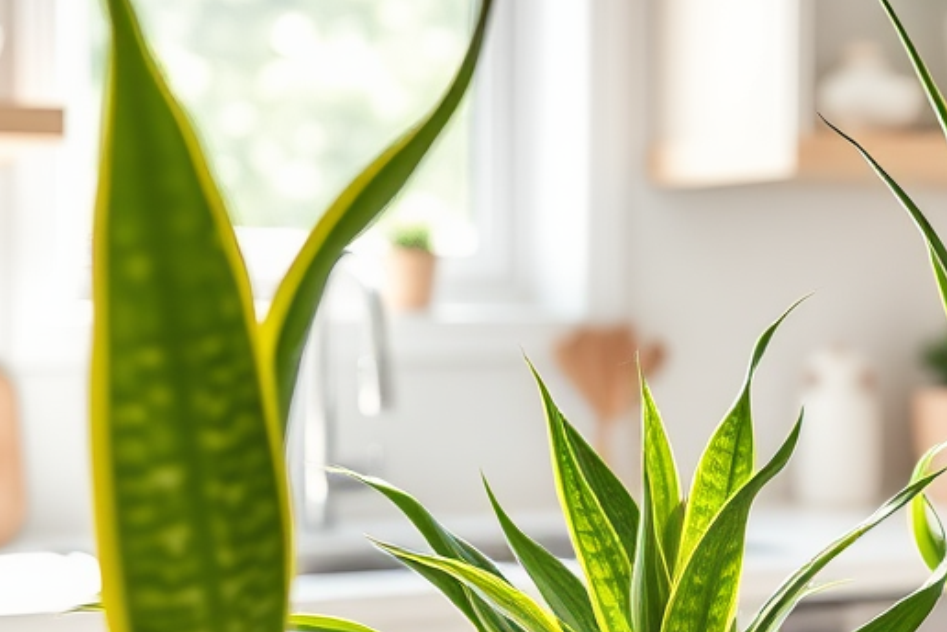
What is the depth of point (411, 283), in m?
2.941
